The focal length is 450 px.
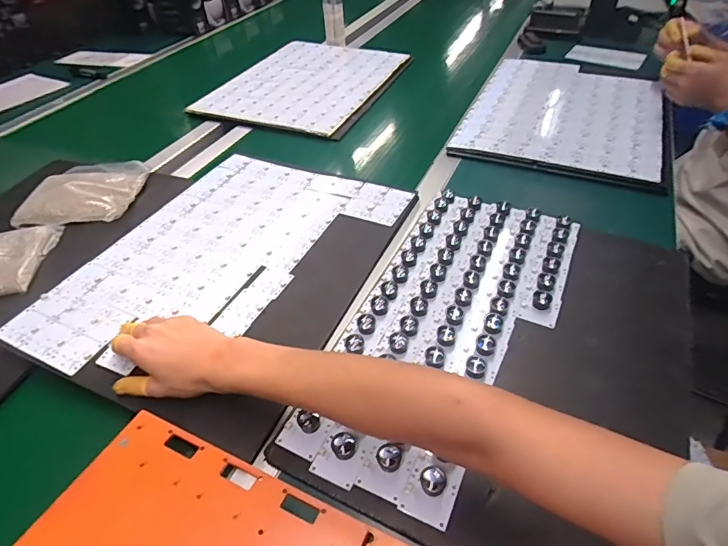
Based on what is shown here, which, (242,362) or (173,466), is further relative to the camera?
(242,362)

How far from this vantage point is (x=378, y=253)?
25.12 inches

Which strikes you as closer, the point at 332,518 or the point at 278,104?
the point at 332,518

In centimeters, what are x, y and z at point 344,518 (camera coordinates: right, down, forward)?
(-1.5, 19.4, 35.9)

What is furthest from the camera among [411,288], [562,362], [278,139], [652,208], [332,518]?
[278,139]

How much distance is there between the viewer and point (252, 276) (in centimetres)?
61.1

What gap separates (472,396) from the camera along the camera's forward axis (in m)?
0.329

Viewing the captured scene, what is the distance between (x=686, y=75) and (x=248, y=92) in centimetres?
87.5

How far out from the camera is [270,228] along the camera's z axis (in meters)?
0.686

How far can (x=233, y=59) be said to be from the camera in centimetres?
163.0

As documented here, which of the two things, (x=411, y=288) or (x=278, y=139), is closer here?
(x=411, y=288)

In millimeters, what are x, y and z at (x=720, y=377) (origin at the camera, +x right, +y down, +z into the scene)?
(870, 255, 1108)

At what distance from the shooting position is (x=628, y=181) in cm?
74.1

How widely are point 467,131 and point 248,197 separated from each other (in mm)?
428

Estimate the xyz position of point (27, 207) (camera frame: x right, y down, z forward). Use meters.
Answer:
(-0.542, -0.106, 0.733)

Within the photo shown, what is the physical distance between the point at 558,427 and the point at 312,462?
0.232m

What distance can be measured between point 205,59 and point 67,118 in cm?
51.6

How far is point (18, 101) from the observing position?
112.6cm

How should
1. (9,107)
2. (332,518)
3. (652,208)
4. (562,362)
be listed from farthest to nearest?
(9,107) > (652,208) > (562,362) > (332,518)

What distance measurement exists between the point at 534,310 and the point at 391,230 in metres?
0.232

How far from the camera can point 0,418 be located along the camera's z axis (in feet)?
1.665

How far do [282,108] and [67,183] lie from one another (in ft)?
1.471

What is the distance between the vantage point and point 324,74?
112.8cm
